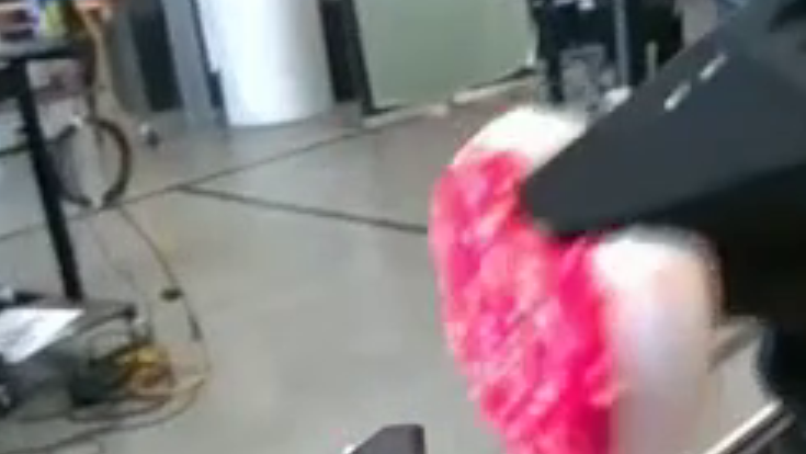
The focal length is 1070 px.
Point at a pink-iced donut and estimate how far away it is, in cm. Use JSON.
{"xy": [577, 314], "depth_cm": 12.0}
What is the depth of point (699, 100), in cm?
13.2
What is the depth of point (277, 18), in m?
5.840
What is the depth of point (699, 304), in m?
0.122
